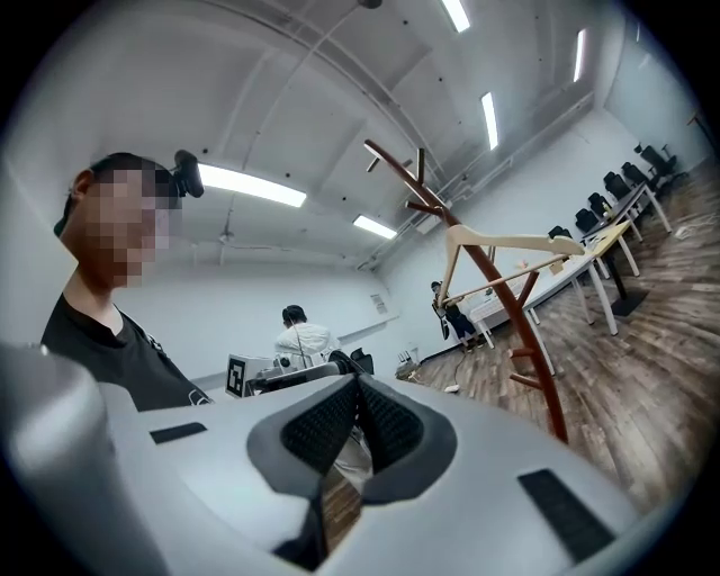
the surface at column 309, row 194 observed depth (feet) = 7.6
the surface at column 284, row 173 ↔ the surface at column 309, row 194 distance (feet) = 1.7
Euclidean the surface at column 417, row 232–the surface at column 358, row 219 (feet) = 7.2
the surface at column 284, row 173 camera distance (feet) = 6.1
distance from camera to the surface at column 488, row 268 (feet) = 1.0
deeper object, the surface at column 431, row 200 vs the surface at column 334, row 284 = surface at column 334, row 284
the surface at column 417, row 232 depth (feet) = 13.1
Euclidean the surface at column 334, row 284–the surface at column 431, row 200 (feet) = 10.4
